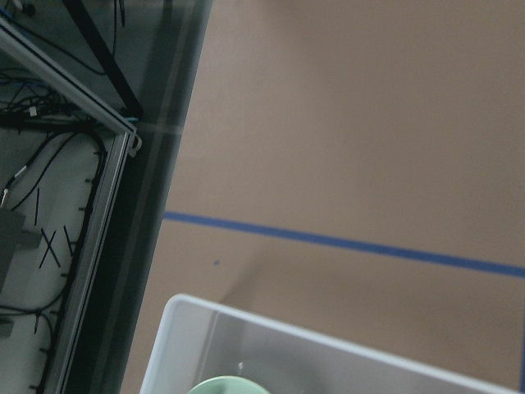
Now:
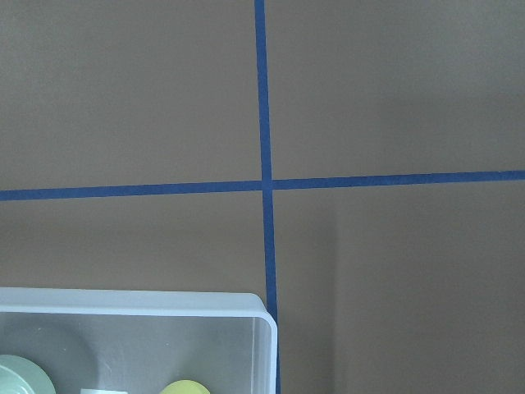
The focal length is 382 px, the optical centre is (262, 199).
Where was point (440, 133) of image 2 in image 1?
out of view
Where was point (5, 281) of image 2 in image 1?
[262, 308]
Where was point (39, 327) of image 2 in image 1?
[285, 360]
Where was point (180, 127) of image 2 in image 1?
[449, 200]
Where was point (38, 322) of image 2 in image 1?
[285, 355]
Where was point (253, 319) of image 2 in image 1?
out of view
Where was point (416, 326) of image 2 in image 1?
out of view
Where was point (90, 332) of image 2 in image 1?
[332, 378]
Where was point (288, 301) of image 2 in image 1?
out of view
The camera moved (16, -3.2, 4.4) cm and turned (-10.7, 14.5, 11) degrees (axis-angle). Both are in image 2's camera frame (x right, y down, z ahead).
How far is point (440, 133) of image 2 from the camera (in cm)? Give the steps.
Same point in image 1: out of view, so can't triangulate
Depth ≈ 38.0 cm
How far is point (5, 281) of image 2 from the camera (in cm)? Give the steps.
Same point in image 1: (262, 308)
Lens distortion: small
Corrected for the turn = (262, 308) rotated by (10.7, -14.5, -11) degrees = (179, 243)
Shift in x = 179 - 5 = 174 px
Pixels from centre = 179 - 262 = -83 px
Depth = (focal length · move right - pixels from centre · move ahead) / shift = (382 · 16 - (-83) · 4.4) / 174 = (6112 - (-365.2)) / 174 = 6477.2 / 174 = 37.2 cm
